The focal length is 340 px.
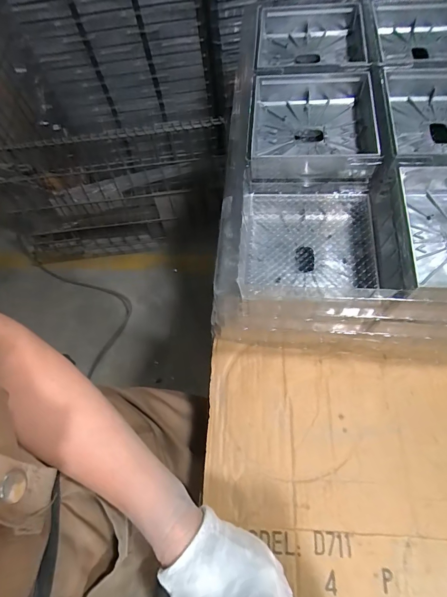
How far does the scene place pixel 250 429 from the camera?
387mm

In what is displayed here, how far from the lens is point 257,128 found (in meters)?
0.416

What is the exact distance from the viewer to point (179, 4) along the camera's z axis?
0.832 metres

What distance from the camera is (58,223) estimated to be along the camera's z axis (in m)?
1.233

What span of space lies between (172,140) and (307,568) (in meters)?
1.127

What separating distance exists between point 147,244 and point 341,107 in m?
0.959

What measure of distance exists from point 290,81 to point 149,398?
1.516 ft

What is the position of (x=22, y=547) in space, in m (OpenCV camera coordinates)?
(-0.102, 0.126, 0.171)

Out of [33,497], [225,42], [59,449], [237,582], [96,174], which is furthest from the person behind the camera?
[96,174]

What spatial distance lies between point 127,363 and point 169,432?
0.778m

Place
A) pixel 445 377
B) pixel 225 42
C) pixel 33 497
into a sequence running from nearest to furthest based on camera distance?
pixel 33 497, pixel 445 377, pixel 225 42

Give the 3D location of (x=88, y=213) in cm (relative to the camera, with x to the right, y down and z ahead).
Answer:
(-47.4, -29.7, 118.4)

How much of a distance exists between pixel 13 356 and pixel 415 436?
0.411 m

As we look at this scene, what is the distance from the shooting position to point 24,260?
1.434 meters

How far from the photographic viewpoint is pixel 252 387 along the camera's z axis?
0.402m

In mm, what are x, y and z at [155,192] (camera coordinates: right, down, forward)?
(-218, -338, 1075)

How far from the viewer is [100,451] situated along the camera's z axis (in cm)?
27.5

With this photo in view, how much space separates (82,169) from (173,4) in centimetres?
48.0

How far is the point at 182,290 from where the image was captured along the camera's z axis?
123.6 centimetres

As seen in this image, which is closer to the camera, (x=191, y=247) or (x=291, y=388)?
(x=291, y=388)

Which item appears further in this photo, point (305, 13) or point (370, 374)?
point (305, 13)

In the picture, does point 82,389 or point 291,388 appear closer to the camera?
point 82,389

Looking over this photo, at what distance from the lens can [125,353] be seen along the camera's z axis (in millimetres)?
1193
